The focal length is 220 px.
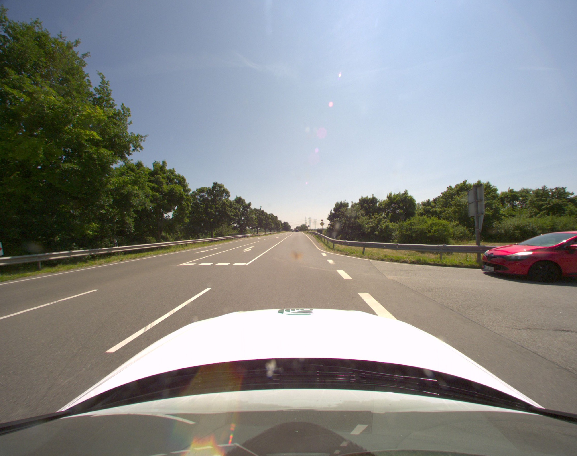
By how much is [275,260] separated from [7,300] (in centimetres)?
840

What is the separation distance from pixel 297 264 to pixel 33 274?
33.7 ft

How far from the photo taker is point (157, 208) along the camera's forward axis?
788 inches

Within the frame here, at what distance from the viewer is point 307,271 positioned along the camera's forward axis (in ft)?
25.7

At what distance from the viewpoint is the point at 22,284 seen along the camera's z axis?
6.73 meters

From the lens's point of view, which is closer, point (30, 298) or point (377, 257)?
point (30, 298)

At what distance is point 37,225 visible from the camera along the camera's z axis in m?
10.5

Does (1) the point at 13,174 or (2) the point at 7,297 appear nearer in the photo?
(2) the point at 7,297

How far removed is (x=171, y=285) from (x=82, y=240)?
13.1 m

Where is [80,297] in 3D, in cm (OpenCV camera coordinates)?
(-511, 168, 519)

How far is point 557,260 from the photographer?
5.90 metres

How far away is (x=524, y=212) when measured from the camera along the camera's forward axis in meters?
38.4

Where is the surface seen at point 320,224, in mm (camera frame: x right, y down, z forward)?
(4683, -430, 35786)

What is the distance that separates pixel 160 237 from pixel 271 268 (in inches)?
684

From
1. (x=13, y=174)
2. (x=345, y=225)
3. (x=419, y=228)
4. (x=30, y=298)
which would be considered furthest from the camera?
(x=345, y=225)

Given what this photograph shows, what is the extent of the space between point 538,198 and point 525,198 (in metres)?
5.74

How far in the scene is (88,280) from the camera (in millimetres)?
7053

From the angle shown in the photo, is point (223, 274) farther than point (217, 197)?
No

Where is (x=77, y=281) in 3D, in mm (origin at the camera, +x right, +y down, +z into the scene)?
(-6916, 1753, 6935)

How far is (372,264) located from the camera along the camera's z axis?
9529 millimetres

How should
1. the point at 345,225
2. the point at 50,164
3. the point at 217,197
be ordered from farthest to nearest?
the point at 345,225 → the point at 217,197 → the point at 50,164

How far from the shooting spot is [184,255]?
1439 cm

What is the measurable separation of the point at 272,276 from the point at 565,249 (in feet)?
27.3
